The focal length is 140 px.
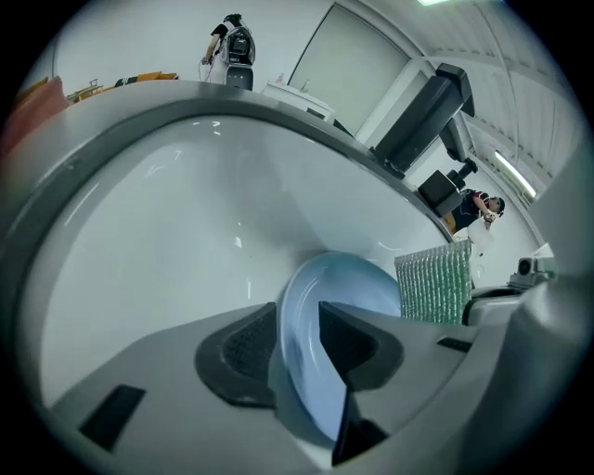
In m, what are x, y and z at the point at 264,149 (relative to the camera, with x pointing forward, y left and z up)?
(0.107, 0.029, 0.074)

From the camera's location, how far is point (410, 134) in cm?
12.4

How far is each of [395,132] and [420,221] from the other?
0.153 m

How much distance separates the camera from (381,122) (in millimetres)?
2014

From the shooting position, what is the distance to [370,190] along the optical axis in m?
0.151

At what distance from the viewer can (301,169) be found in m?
0.125

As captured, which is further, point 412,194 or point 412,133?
point 412,194

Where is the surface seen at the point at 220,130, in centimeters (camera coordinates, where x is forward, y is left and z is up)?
(8.0, 5.6, 7.7)

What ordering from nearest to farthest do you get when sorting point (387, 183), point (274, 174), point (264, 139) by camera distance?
point (264, 139), point (274, 174), point (387, 183)

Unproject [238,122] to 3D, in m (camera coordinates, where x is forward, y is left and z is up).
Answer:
(0.086, 0.045, 0.088)

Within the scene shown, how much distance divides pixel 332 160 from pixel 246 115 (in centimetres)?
8.7

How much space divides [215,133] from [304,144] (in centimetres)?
7.5

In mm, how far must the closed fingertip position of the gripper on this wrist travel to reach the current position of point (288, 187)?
106

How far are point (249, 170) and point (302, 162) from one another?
0.048 meters

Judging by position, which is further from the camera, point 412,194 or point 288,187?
point 412,194

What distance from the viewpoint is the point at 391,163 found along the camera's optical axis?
0.503 ft

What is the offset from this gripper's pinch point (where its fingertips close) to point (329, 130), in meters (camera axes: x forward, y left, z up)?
(0.017, -0.027, 0.167)

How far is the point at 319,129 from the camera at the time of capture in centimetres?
10.7

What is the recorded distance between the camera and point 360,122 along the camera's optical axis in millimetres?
2086

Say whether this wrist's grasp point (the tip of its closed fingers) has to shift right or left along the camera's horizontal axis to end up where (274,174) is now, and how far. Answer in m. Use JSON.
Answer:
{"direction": "left", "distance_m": 0.030}

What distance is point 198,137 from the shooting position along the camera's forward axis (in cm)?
7.1

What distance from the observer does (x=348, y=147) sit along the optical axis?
119 millimetres

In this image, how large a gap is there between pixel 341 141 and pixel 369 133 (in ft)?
10.210

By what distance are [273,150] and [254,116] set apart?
33 millimetres

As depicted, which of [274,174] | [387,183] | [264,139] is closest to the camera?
[264,139]

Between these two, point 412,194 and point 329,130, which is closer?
point 329,130
